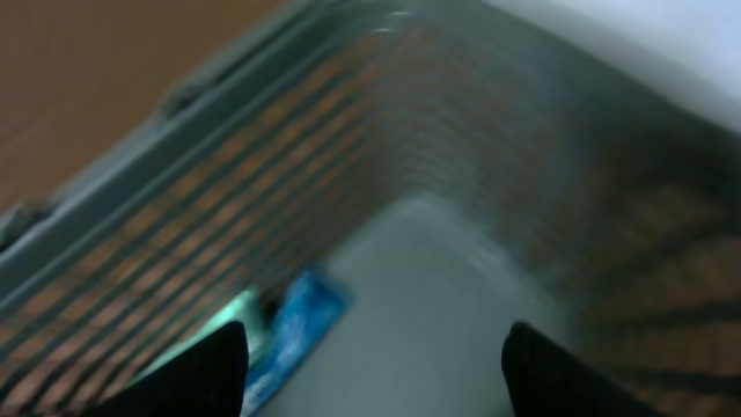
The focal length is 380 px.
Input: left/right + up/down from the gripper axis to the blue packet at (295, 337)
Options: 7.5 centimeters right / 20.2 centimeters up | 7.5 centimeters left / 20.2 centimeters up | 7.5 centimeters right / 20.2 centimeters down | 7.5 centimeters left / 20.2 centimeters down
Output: 7.5 centimeters left / 20.2 centimeters down
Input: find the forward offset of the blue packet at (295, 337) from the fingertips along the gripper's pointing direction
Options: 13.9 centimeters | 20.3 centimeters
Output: 20.3 centimeters
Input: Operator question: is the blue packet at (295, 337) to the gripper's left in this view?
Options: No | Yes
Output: Yes
